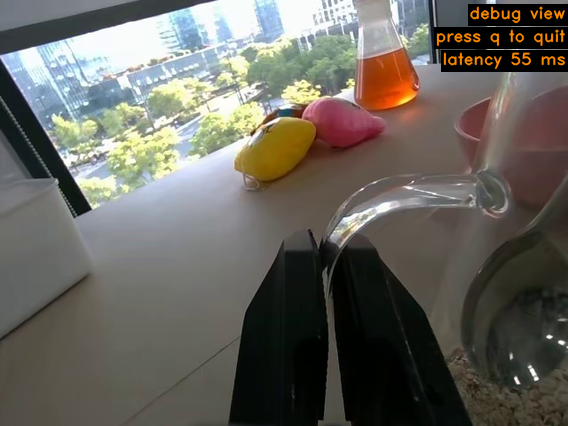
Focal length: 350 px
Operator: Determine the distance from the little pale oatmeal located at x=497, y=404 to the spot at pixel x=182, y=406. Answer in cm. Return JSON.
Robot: {"estimate_cm": 15.7}
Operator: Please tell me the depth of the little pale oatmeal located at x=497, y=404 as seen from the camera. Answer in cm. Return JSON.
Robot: {"estimate_cm": 13.1}
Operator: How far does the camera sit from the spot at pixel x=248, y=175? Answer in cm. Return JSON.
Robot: {"estimate_cm": 43.7}
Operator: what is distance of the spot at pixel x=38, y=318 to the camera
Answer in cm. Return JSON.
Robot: {"estimate_cm": 33.1}
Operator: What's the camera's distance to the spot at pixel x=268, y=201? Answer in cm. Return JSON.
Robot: {"estimate_cm": 39.9}
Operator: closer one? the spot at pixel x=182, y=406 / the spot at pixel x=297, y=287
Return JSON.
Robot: {"estimate": "spot at pixel x=297, y=287"}
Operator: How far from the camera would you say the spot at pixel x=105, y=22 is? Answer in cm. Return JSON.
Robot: {"estimate_cm": 63.1}
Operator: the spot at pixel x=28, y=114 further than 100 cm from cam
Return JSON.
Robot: {"estimate": false}
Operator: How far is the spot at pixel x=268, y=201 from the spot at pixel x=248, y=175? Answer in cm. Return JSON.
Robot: {"estimate_cm": 5.7}
